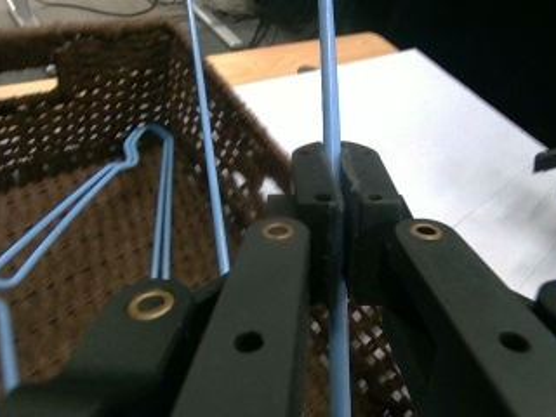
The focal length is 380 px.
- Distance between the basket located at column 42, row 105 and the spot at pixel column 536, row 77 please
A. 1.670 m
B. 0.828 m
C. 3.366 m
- B
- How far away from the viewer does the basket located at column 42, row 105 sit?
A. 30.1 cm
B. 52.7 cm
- A
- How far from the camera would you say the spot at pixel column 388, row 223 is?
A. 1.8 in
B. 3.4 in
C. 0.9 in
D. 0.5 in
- B
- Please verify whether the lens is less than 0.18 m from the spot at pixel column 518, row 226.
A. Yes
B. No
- B
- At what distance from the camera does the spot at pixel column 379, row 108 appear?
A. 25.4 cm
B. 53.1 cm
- B
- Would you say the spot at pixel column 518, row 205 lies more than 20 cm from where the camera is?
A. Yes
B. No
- A
